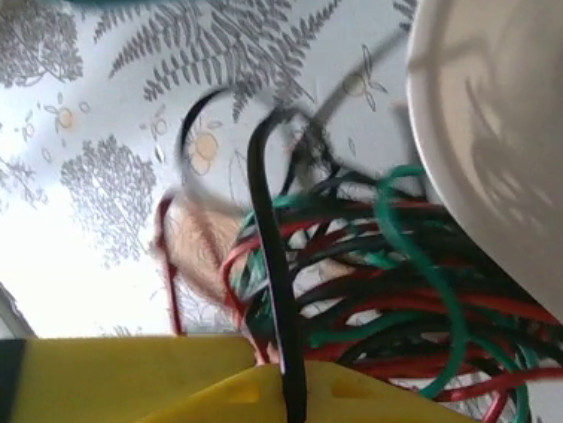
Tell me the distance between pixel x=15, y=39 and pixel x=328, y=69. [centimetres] 16.7 centimetres.
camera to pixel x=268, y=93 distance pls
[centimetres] 21.5 centimetres.
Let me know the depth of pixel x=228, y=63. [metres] 0.222 metres.
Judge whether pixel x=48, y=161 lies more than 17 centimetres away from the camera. Yes.
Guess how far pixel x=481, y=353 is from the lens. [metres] 0.155 metres.
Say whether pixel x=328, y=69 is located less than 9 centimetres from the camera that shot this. No.
